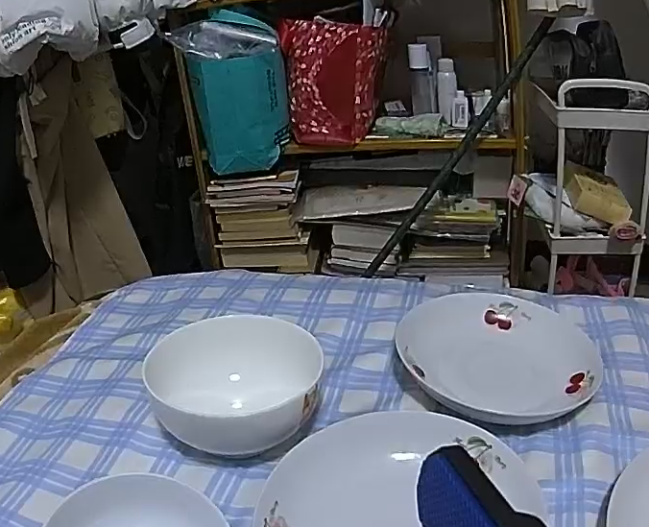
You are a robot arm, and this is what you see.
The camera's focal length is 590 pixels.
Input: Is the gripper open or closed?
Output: It's unclear, as only a blue and black part that may belong to the gripper is visible.
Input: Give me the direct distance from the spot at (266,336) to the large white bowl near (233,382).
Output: 0.047 metres.
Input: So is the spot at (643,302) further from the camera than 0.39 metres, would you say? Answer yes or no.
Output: Yes.
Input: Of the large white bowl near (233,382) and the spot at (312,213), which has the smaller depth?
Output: The large white bowl near (233,382).
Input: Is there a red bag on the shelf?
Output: Yes, a red patterned bag is on the shelf.
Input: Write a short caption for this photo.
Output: White dishes sit on a checked cloth in front of a cluttered shelf.
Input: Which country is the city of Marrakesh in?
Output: Morocco
